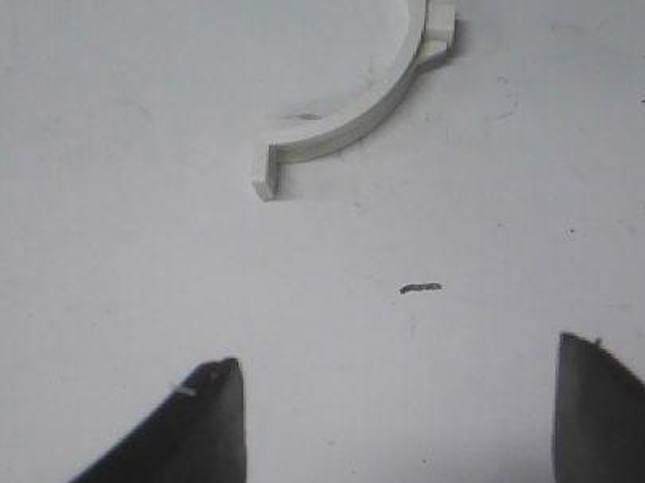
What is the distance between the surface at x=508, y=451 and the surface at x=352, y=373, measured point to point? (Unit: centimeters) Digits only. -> 6.2
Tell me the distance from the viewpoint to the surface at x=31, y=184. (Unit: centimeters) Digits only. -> 32.3
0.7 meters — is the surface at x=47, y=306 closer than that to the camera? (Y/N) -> Y
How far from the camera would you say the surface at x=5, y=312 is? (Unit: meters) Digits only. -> 0.310
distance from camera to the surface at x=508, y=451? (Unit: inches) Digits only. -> 11.0
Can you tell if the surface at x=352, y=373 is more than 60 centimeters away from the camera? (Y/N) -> N
